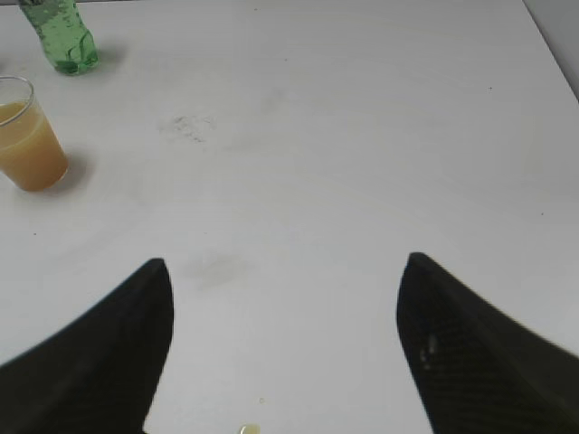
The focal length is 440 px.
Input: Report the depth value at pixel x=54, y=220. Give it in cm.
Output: Estimated at 41.5 centimetres.
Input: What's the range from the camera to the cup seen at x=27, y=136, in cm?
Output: 39.7 centimetres.
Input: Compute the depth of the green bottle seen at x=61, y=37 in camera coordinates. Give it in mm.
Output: Roughly 523 millimetres from the viewpoint.
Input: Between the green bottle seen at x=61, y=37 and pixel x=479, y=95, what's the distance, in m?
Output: They're about 0.484 metres apart.
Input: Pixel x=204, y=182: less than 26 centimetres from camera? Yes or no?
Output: no
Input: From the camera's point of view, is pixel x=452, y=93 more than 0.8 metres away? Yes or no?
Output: no
